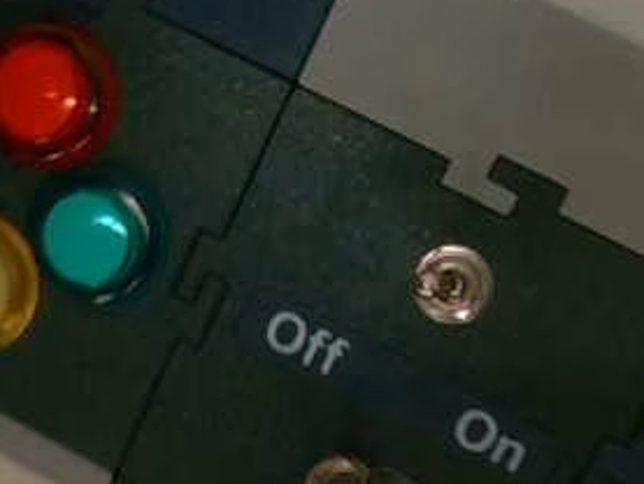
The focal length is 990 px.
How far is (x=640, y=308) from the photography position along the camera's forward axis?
217 mm

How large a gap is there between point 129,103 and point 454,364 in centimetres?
9.6

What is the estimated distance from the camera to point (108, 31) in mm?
230

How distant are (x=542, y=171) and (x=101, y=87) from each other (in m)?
0.101

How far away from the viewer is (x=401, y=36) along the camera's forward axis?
0.221m

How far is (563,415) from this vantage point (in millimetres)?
221

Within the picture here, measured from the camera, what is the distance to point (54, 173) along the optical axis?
0.769 feet

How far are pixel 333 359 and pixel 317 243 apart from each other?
27 millimetres

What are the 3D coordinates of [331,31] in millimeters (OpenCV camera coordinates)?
(2, -46, 223)

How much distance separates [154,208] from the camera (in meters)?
0.231

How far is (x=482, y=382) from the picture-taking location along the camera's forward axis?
223 mm

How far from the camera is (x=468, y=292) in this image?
22.2 cm

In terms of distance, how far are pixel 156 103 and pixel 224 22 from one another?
0.024 metres

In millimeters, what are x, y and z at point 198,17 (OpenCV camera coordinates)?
(-28, -50, 227)

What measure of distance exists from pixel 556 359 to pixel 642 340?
0.062 feet

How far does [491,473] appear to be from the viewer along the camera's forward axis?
225 mm

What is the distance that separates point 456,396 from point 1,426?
11.3cm

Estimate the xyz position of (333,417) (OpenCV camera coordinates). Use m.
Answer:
(0.003, 0.041, 0.229)
